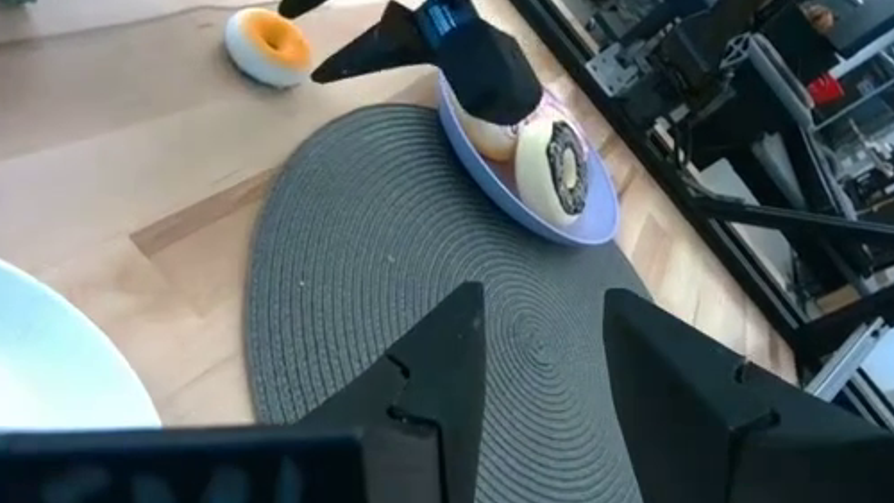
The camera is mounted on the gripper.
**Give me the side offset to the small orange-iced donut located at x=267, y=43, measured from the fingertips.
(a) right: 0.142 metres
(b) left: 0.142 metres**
b

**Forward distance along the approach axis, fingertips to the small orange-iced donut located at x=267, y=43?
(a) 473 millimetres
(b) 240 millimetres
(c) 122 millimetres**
b

